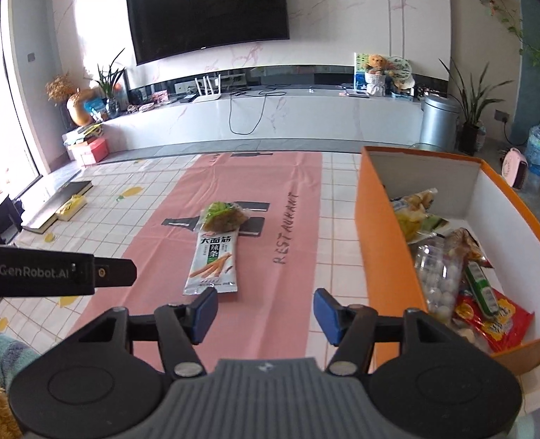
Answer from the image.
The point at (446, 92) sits 4.9 ft from the camera.
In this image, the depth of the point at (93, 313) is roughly 0.9 ft.
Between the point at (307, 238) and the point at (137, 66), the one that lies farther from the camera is the point at (137, 66).
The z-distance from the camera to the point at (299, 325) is 0.9 ft.
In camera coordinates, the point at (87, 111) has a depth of 6.0 ft.
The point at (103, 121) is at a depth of 6.1 ft.
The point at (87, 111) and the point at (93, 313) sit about 7.8 ft from each other.
